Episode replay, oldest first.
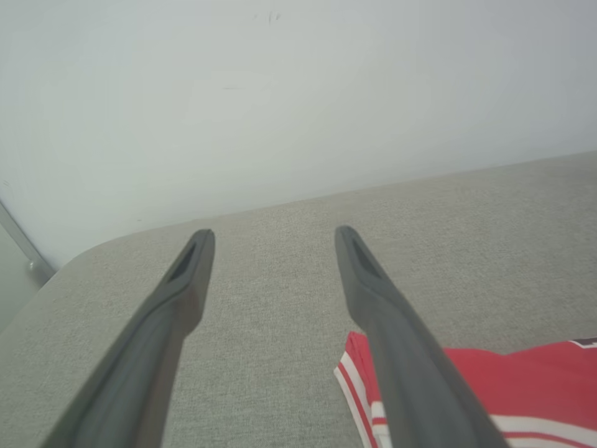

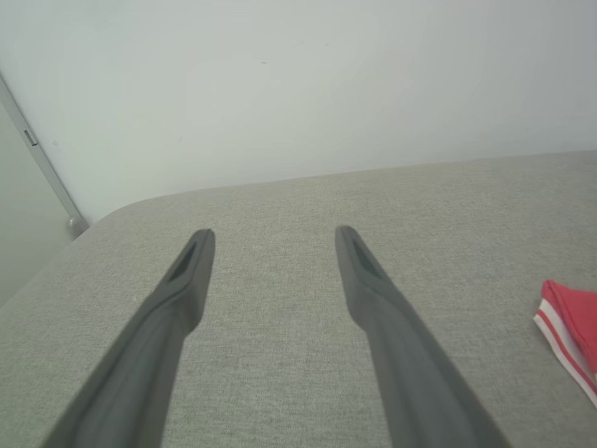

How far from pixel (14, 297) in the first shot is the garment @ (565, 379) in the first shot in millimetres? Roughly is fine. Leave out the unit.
931
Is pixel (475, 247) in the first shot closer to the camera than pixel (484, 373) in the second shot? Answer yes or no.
no
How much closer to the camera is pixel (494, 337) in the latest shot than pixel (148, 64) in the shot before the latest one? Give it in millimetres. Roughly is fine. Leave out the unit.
310
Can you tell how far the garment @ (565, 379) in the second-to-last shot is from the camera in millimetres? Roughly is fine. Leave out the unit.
171
